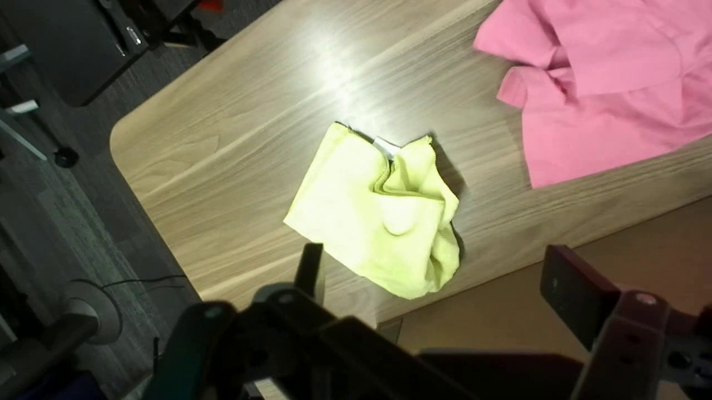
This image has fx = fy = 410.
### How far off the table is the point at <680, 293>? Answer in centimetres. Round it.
About 14 centimetres.

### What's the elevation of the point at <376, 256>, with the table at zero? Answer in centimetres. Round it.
About 2 centimetres.

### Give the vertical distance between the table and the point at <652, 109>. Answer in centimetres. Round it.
About 2 centimetres.

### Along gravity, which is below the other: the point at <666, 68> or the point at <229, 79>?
The point at <229, 79>.

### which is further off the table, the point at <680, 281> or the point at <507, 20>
The point at <680, 281>.

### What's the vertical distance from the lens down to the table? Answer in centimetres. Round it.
About 48 centimetres.

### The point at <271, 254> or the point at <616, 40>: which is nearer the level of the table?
The point at <271, 254>.

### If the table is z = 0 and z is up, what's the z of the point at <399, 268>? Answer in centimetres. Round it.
About 5 centimetres.

